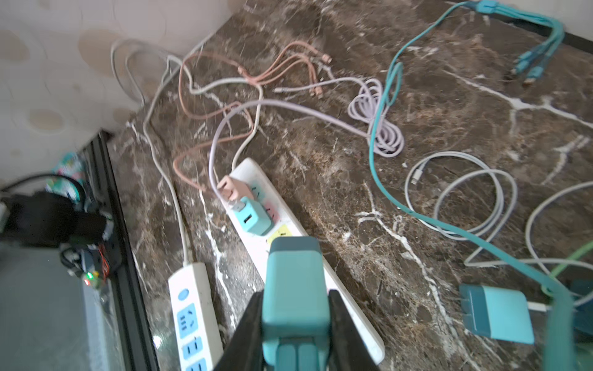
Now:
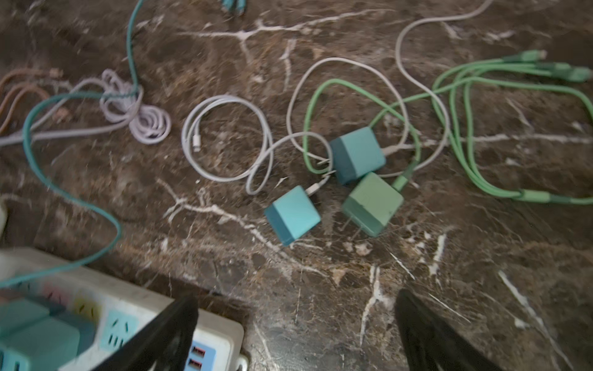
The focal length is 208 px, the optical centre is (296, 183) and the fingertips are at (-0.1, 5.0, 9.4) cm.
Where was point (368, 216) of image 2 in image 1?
out of view
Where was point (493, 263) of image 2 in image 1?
out of view
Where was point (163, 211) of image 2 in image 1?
[357, 211]
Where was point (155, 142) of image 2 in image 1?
[382, 155]
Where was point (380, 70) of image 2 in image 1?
out of view
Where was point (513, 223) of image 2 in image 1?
out of view
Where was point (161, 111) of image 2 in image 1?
[400, 134]
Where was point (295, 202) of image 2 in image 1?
[509, 306]
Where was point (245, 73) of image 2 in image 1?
[500, 142]
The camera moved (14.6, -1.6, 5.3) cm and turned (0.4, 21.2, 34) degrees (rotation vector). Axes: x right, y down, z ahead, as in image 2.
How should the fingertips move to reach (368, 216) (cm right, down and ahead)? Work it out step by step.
Same point in image 1: out of view, so can't triangulate
Estimated depth ≈ 19.1 cm
Right of the camera ≈ 6.7 cm
Down from the camera ≈ 2.9 cm
Offset = (right, down, depth) − fingertips = (6.7, 2.9, 19.1) − (-0.1, 5.0, 9.4) = (6.8, -2.1, 9.7) cm
Between the fingers? no
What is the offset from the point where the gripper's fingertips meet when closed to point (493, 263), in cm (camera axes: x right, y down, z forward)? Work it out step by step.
Same point in image 1: out of view, so can't triangulate
Estimated depth ≈ 19.5 cm
Right of the camera ≈ 18.6 cm
Down from the camera ≈ 7.0 cm
Offset = (right, down, depth) − fingertips = (18.6, 7.0, 19.5) − (-0.1, 5.0, 9.4) = (18.7, 2.0, 10.1) cm
Between the fingers? no
